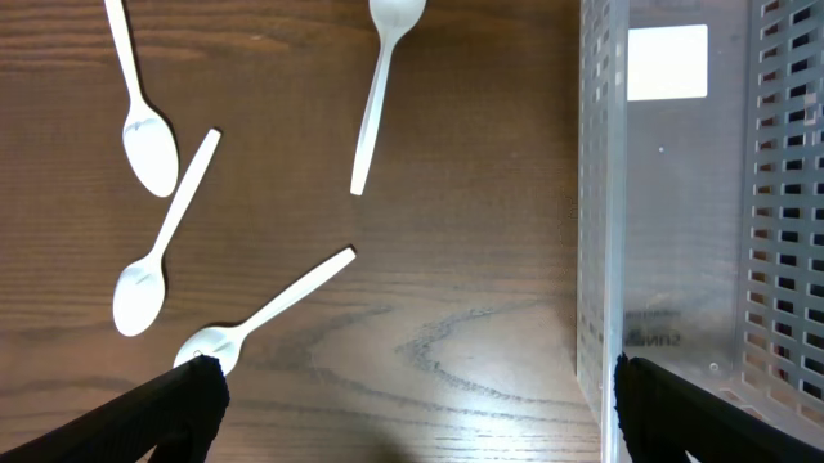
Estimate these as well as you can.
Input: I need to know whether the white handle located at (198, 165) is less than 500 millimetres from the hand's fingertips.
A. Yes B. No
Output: A.
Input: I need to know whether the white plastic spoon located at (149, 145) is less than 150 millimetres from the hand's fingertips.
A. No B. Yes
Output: A.
